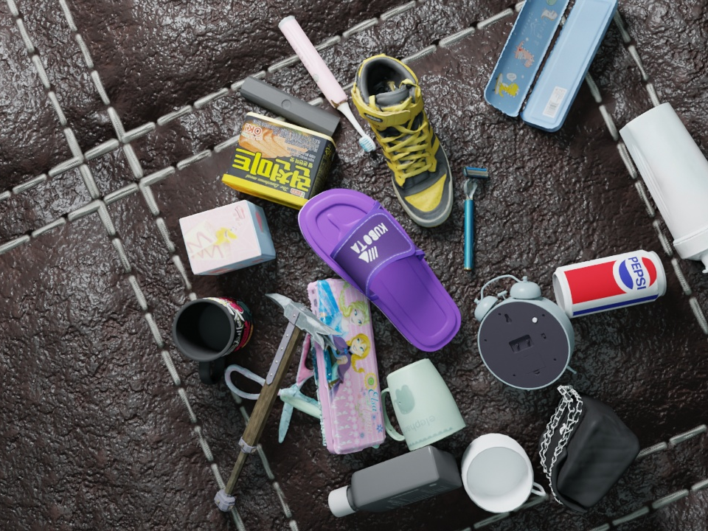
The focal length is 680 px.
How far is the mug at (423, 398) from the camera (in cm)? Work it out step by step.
Edge pixels: (399, 368), (433, 443)
Actual size across the view ≈ 11.1 cm
Apparent size = √((433 − 399)² + (443 − 368)²) = 82 px
Depth = focal length × actual size / apparent size = 680 × 11.1 / 82 = 92.0 cm
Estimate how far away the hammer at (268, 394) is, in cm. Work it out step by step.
Edge pixels: (281, 294), (225, 512)
Actual size across the view ≈ 30.6 cm
Apparent size = √((281 − 225)² + (512 − 294)²) = 225 px
Depth = focal length × actual size / apparent size = 680 × 30.6 / 225 = 92.5 cm
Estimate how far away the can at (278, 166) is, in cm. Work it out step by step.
Edge pixels: (236, 148), (326, 177)
Actual size across the view ≈ 13.0 cm
Apparent size = √((326 − 236)² + (177 − 148)²) = 95 px
Depth = focal length × actual size / apparent size = 680 × 13.0 / 95 = 93.1 cm
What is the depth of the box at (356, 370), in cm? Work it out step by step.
Edge pixels: (335, 278), (355, 452)
Actual size across the view ≈ 23.9 cm
Apparent size = √((355 − 335)² + (452 − 278)²) = 175 px
Depth = focal length × actual size / apparent size = 680 × 23.9 / 175 = 92.9 cm
